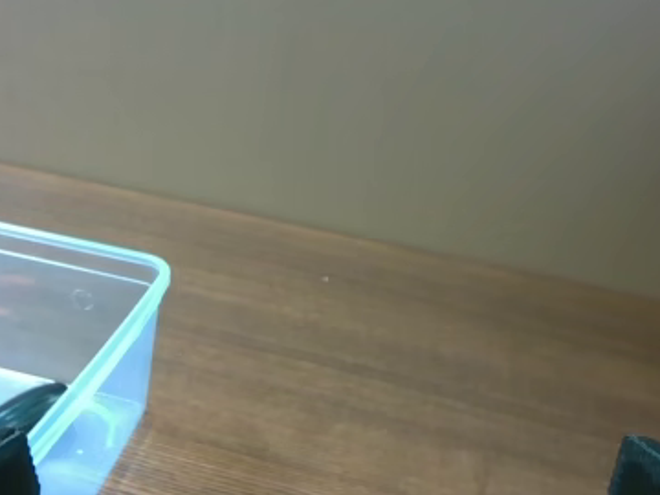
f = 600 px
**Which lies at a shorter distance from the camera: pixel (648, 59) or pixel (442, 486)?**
pixel (442, 486)

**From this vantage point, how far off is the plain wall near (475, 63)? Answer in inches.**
21.9

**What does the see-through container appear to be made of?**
Clear plastic

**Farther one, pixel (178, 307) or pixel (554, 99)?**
pixel (554, 99)

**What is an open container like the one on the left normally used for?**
Storing or holding things

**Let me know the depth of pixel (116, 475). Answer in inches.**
12.3

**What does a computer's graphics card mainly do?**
It processes and produces the images shown on the screen.

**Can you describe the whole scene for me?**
A wooden-looking surface stretches in front of a plain greyish-beige wall. A clear, bluish open container sits at the left with something dark inside or near its edge, and dark gripper tips show at the bottom corners. The rest of the surface is mostly empty.

